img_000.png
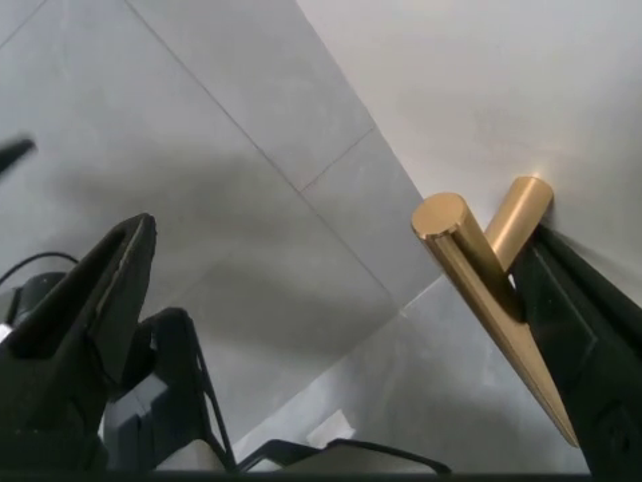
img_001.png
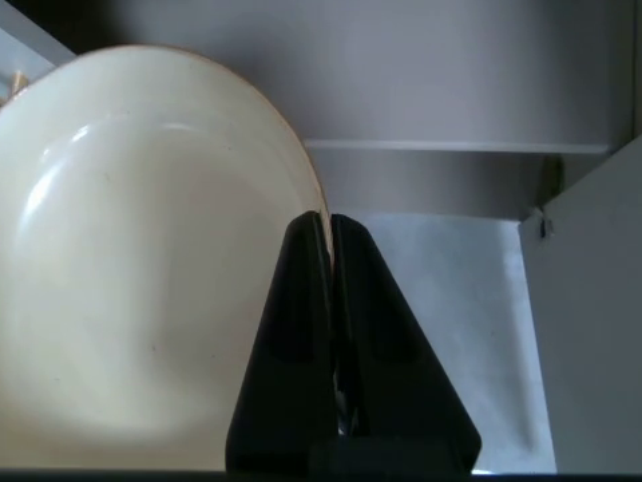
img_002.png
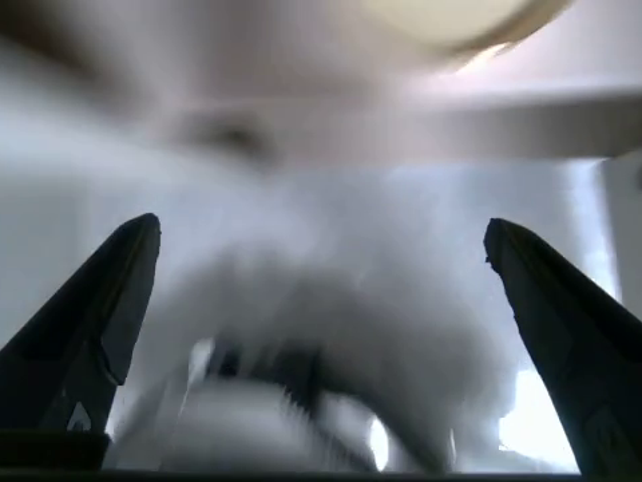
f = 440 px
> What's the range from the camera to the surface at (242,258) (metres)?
0.758 m.
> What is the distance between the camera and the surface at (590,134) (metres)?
0.522 m.
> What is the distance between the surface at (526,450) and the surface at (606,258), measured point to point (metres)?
0.307 m.
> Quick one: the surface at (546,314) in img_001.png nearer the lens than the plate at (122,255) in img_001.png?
No.
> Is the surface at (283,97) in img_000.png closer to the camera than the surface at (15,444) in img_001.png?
No.
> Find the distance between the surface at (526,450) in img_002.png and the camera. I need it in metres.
0.675 m.
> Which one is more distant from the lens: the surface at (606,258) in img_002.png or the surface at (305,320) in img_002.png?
The surface at (305,320) in img_002.png.
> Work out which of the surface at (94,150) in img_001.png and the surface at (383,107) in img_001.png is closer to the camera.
The surface at (94,150) in img_001.png.
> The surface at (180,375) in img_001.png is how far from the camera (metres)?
0.166 m.
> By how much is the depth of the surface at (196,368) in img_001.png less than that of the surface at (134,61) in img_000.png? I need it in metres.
0.334 m.
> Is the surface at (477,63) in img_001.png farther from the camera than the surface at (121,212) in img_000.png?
No.
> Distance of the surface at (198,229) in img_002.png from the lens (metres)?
0.774 m.
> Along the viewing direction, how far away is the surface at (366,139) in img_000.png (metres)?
0.641 m.
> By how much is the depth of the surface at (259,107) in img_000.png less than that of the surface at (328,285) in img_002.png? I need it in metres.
0.152 m.
